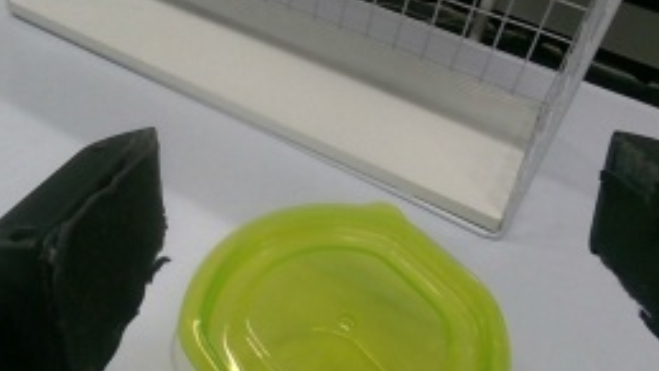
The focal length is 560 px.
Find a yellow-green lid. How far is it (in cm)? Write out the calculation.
Position in the image: (344, 326)
Endpoints: (179, 322), (502, 322)
Size in pixels = 502 - 179 = 323 px
Actual size: about 10.9 cm
Depth = focal length * actual size / size in pixels = 560 * 10.9 / 323 = 18.9 cm
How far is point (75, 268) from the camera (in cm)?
6.7
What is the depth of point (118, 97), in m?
0.366
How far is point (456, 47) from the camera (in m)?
0.508
